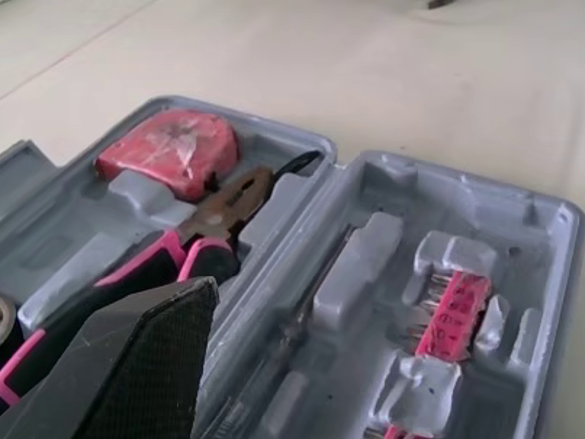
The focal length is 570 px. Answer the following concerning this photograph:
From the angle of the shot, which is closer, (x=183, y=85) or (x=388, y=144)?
(x=388, y=144)

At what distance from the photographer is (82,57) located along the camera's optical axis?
0.429 m

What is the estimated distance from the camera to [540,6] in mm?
463

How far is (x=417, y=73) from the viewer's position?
0.394m

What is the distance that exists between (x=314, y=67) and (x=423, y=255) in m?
0.203

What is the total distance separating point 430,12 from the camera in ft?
1.505

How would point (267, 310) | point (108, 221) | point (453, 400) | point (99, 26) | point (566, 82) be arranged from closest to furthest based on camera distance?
point (453, 400)
point (267, 310)
point (108, 221)
point (566, 82)
point (99, 26)

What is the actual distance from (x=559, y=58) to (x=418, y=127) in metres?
0.144

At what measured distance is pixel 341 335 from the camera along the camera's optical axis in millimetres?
231

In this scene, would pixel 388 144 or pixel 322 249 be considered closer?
pixel 322 249

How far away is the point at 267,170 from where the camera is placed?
0.296m

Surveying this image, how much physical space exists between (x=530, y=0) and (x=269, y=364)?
405 mm

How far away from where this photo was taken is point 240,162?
314mm

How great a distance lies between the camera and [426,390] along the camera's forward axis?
7.92 inches

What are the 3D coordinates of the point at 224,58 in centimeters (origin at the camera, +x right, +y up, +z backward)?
(-4.7, 11.2, -41.8)

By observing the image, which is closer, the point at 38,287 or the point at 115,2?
the point at 38,287

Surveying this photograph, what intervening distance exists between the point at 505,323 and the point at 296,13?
329 millimetres

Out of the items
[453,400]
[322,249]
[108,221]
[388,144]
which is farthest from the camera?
[388,144]

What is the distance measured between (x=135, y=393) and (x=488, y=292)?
18.8cm

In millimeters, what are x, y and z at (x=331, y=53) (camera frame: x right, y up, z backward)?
(29, 118, -417)

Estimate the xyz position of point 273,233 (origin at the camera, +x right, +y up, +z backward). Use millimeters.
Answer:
(-8, -6, -260)

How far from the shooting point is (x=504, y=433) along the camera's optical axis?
0.642 feet

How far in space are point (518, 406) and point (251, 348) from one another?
103 millimetres
